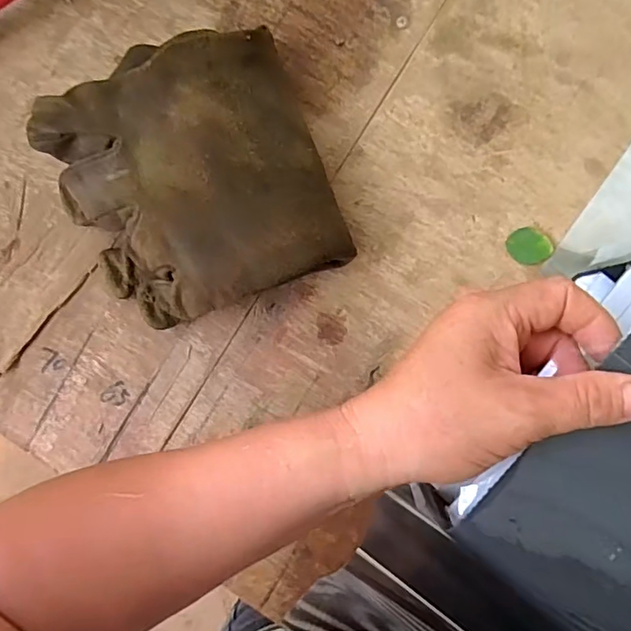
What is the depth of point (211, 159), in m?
0.30
